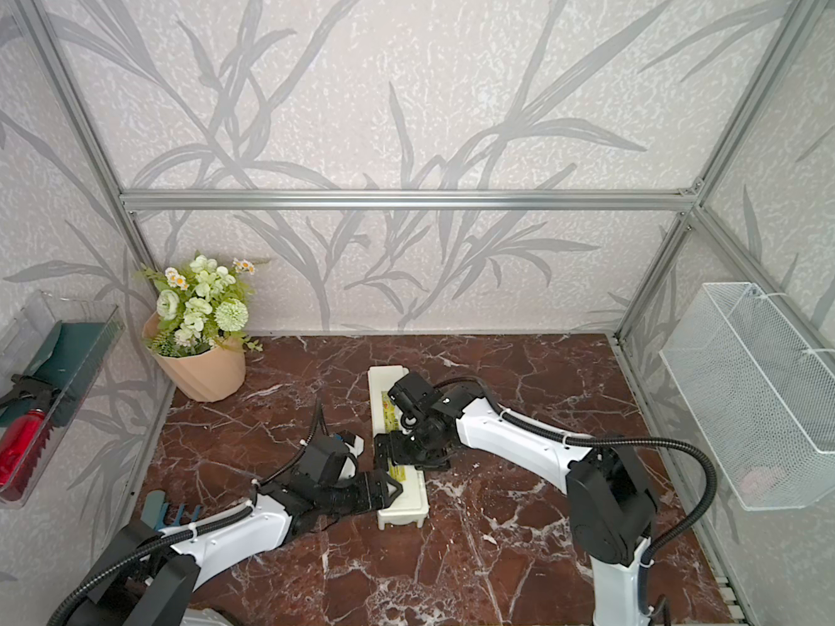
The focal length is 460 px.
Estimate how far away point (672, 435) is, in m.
1.079
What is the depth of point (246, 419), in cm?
107.0
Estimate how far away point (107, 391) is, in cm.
96.2
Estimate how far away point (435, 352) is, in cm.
119.7
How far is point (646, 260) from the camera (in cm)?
110.9
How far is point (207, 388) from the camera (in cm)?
103.1
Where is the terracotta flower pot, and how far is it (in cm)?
(218, 373), 97.0 cm
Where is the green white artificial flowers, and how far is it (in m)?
(201, 309), 0.880 m
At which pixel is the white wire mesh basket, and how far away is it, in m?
(776, 411), 0.646 m
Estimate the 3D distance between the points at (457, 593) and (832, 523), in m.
0.585
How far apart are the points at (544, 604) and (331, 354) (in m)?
0.727
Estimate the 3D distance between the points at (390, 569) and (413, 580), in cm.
4.7
